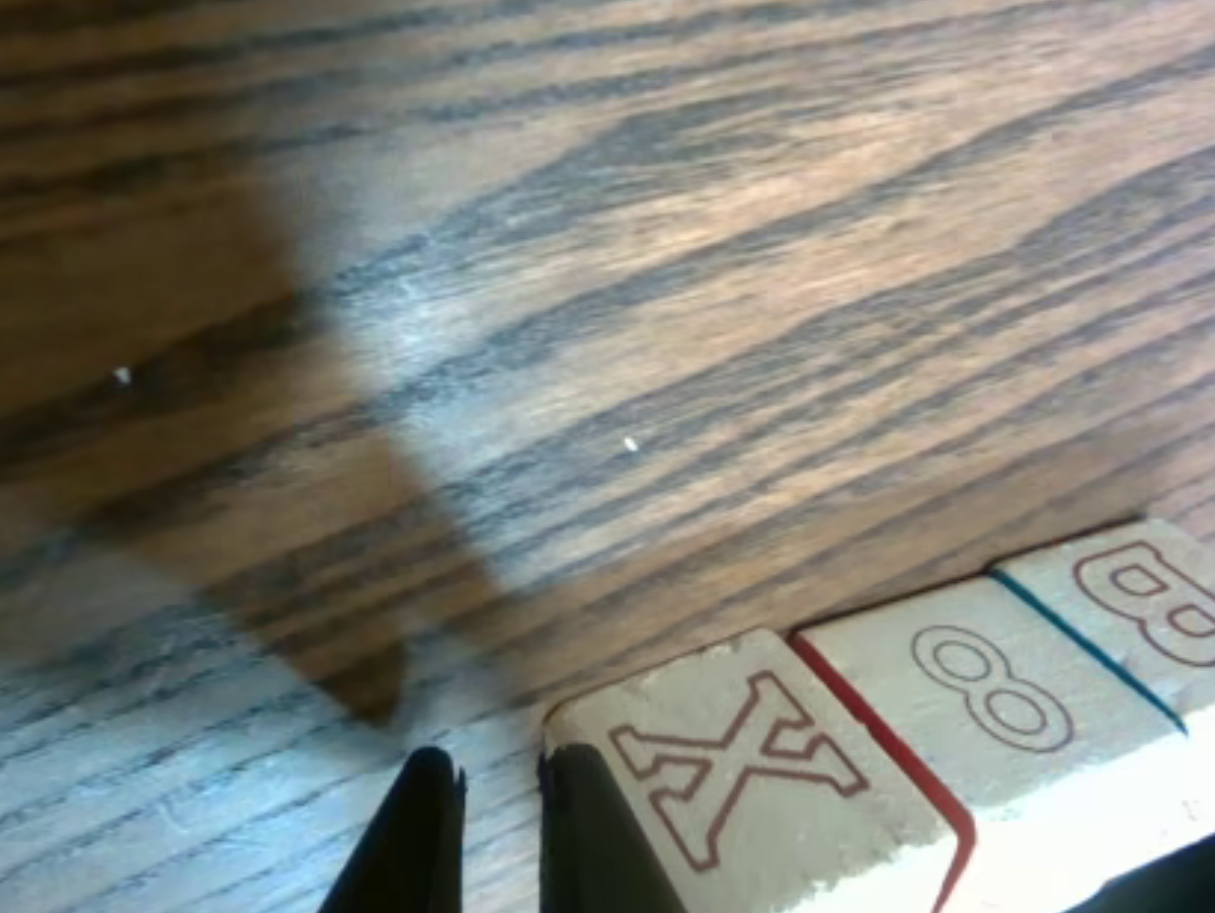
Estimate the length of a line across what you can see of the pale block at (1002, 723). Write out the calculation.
Actual span ≈ 3.8 cm
Opposite edges: (954, 586), (1066, 905)
Apparent span = sqrt((1066 - 954)^2 + (905 - 586)^2) = 338 px
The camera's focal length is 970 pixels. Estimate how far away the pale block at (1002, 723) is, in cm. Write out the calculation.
Depth = focal length * actual span / apparent span = 970 * 3.8 / 338 = 10.9 cm
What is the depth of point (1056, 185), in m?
0.091
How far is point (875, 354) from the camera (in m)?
0.094
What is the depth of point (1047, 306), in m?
0.100
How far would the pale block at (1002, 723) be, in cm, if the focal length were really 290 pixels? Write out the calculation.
Depth = focal length * actual span / apparent span = 290 * 3.8 / 338 = 3.3 cm
